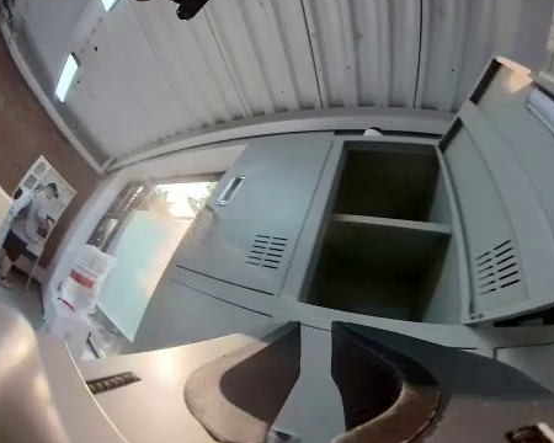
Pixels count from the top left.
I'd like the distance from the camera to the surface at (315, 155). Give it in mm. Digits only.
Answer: 453
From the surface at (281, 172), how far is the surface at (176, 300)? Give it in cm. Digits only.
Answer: 36.1
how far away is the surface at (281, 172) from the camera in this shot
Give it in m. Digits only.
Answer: 0.455
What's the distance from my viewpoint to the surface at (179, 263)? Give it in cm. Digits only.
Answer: 39.8
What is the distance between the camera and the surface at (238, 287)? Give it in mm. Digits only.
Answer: 311
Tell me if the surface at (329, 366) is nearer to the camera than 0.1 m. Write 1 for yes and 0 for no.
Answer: 0
